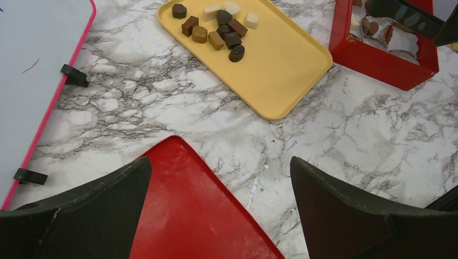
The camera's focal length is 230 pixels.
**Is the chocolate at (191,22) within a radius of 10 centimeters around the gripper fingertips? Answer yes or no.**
No

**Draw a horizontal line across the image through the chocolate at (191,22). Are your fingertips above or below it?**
Below

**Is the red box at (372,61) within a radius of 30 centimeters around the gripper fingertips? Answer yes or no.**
No

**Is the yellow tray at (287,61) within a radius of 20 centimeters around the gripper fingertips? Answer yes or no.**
No

